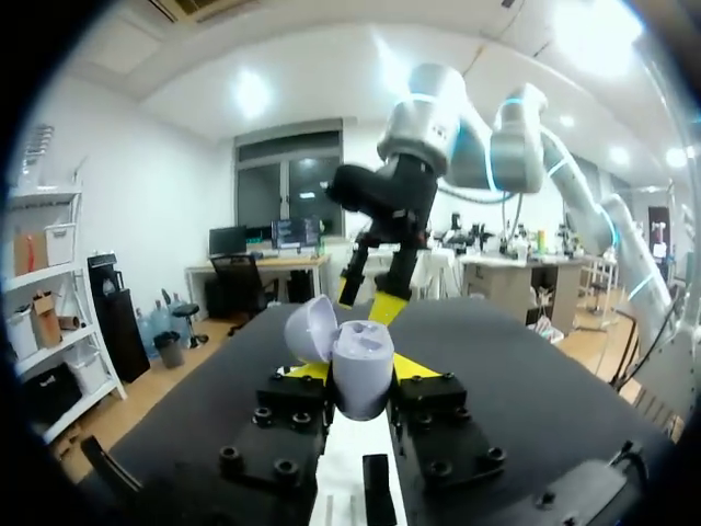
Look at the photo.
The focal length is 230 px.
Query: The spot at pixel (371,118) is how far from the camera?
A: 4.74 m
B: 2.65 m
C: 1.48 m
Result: B
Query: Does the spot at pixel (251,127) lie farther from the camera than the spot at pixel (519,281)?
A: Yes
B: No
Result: A
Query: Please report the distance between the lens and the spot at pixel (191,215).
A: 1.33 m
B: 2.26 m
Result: B
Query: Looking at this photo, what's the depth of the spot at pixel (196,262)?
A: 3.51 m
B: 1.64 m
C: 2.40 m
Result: C
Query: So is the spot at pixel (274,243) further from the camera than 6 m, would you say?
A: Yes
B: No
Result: B
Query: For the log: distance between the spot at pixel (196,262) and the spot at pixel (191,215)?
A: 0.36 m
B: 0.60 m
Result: B
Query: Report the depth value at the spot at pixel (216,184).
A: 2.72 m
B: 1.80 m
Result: A
